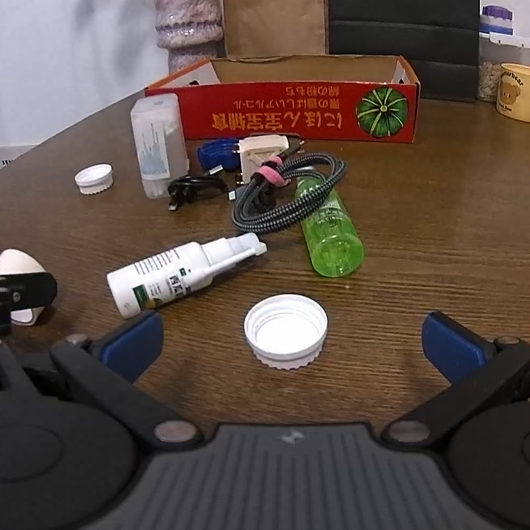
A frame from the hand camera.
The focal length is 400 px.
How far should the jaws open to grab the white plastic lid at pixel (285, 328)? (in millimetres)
40
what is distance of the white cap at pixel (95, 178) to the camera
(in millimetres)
361
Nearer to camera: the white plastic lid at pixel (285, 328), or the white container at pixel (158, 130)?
white plastic lid
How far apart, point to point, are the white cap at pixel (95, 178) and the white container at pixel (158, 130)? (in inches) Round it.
4
